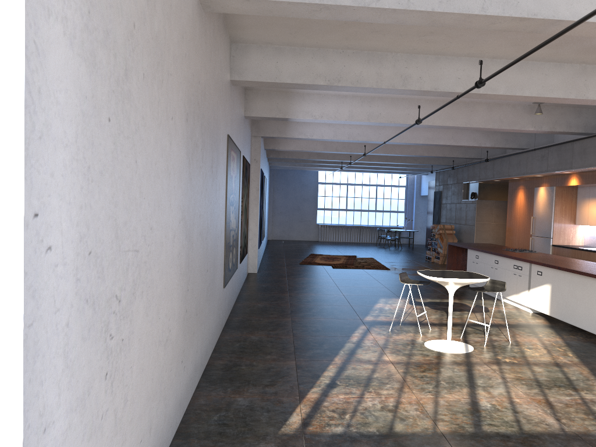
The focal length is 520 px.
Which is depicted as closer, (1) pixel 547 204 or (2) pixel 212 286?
(2) pixel 212 286

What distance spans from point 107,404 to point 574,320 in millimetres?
7248

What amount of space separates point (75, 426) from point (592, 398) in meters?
4.77

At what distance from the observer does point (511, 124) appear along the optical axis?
34.3 ft

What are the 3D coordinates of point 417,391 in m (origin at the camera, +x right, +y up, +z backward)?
(0.95, -1.52, -4.99)

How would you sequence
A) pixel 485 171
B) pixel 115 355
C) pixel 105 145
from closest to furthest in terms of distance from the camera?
pixel 105 145, pixel 115 355, pixel 485 171

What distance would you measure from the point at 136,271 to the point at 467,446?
9.03ft

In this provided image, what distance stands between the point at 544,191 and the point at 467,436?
10.1 metres

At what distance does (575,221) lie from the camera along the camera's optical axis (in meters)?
12.4

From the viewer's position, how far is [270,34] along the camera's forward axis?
6.68m

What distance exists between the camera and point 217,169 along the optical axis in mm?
6011

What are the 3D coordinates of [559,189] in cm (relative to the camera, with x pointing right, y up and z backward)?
(574, 108, -1234)

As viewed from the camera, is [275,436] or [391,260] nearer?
[275,436]

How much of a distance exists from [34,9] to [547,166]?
39.3ft

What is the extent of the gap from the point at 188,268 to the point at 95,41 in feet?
8.15

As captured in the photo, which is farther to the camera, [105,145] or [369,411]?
[369,411]

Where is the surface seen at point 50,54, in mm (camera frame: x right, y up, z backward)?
(-848, 568, -1623)

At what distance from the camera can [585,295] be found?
749 centimetres

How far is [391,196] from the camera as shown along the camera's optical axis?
2665 cm

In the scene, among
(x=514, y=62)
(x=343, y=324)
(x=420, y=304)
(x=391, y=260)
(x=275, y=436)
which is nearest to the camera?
(x=275, y=436)

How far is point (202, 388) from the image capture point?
4.88 metres

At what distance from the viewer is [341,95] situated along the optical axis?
33.3 feet

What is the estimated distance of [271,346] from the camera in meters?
6.41
